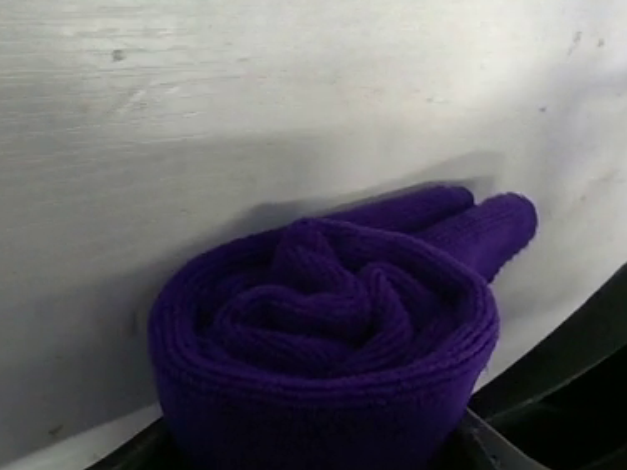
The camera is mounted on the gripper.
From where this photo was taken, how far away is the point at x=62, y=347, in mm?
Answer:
130 millimeters
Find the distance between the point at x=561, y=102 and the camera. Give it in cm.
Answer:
20.1 centimeters
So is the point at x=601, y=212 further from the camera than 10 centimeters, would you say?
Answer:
Yes
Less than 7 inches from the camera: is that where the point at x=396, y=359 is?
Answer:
Yes
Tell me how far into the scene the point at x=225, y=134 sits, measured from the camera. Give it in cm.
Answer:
12.9 centimeters
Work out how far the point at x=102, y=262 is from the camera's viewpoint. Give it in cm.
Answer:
12.6 centimeters
